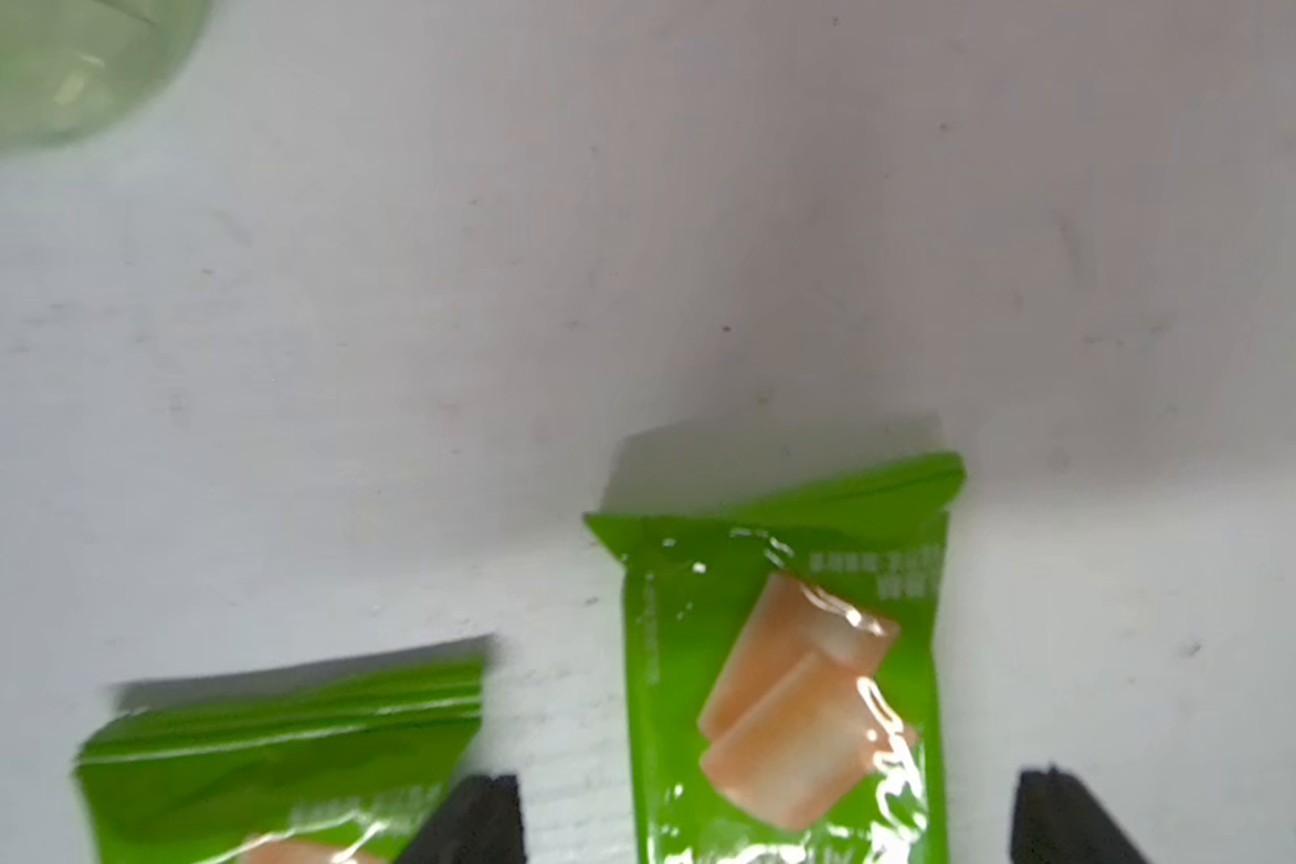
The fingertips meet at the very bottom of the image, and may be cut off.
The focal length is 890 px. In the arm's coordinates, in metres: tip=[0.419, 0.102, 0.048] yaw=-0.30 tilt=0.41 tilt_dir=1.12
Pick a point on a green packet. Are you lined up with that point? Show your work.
Green packet: pixel (785, 707)
Spot straight below the gripper: (750, 706)
Offset right in the picture ~ 0.004 m
Offset up in the picture ~ -0.001 m
Picture right, in the arm's axes = (cos(yaw), sin(yaw)) = (cos(-0.30), sin(-0.30)) = (0.955, -0.296)
Picture up, in the arm's axes = (-sin(yaw), cos(yaw)) = (0.296, 0.955)
Move = offset right * picture right + offset up * picture up = 0.004 * (0.955, -0.296) + (-0.001) * (0.296, 0.955) = (0.004, -0.002) m
Goal = tip + move = (0.419, 0.102) + (0.004, -0.002) = (0.423, 0.100) m
Length of the move = sqrt(0.004**2 + (-0.002)**2) = 0.004 m
Lined up (within 0.02 m)? 0.004 < 0.02, so yes
